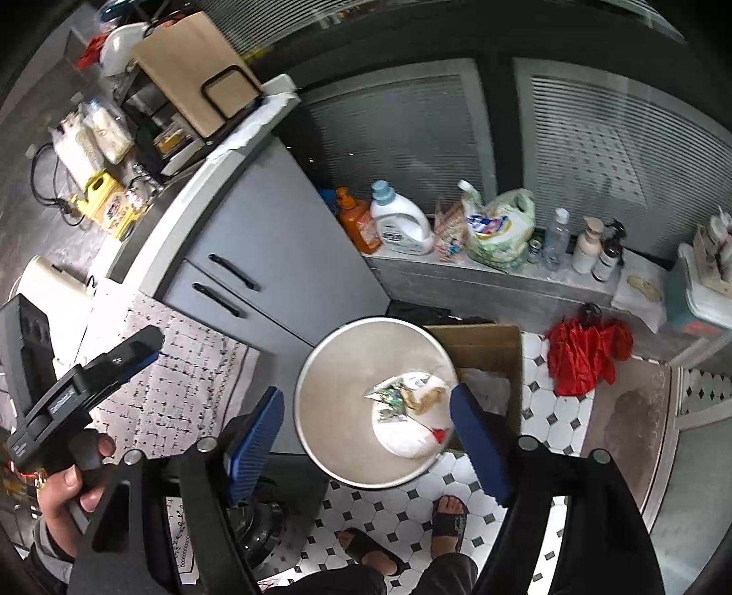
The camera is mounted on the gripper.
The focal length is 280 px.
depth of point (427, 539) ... 75 cm
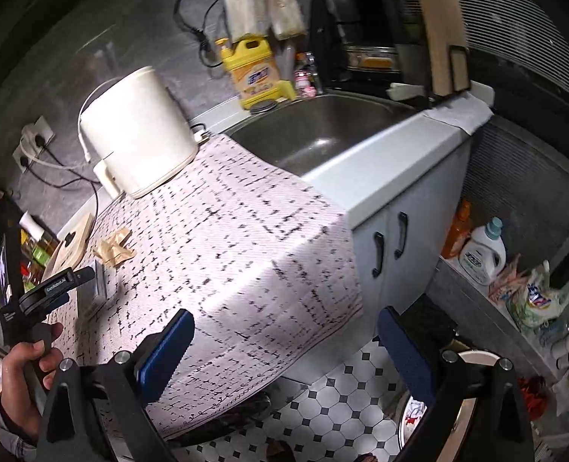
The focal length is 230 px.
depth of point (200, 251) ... 28 cm
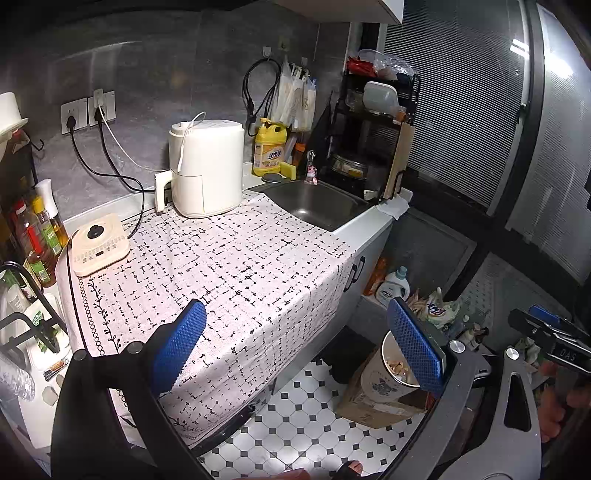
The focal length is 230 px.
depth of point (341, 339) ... 131 cm
